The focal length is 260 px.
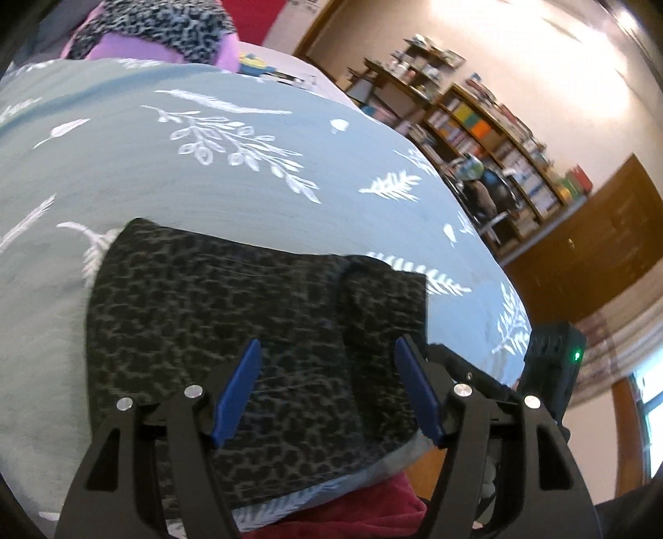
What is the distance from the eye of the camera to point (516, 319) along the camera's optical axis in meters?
0.533

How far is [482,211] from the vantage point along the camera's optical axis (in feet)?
4.667

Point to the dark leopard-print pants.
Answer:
[232, 332]

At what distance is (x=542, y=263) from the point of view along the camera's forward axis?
5.166 ft

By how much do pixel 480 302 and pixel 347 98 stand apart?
1.801 m

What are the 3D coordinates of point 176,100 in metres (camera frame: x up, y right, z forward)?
(0.322, -0.283, 0.328)

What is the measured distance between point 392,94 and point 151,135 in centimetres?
332.9

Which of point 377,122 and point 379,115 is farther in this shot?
point 379,115

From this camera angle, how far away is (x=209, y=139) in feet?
1.069

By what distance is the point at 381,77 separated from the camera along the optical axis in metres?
2.624

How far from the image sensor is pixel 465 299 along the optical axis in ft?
1.484

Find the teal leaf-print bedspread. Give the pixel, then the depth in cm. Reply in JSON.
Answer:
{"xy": [124, 166], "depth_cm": 21.6}

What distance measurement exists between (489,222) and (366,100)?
102.11 inches

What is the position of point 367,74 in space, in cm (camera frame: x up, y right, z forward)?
(263.3, 51.1, 260.0)

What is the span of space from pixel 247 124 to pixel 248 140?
0.061m

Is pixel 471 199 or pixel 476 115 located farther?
pixel 476 115

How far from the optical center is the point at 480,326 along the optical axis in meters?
0.434

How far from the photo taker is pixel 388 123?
2518 millimetres
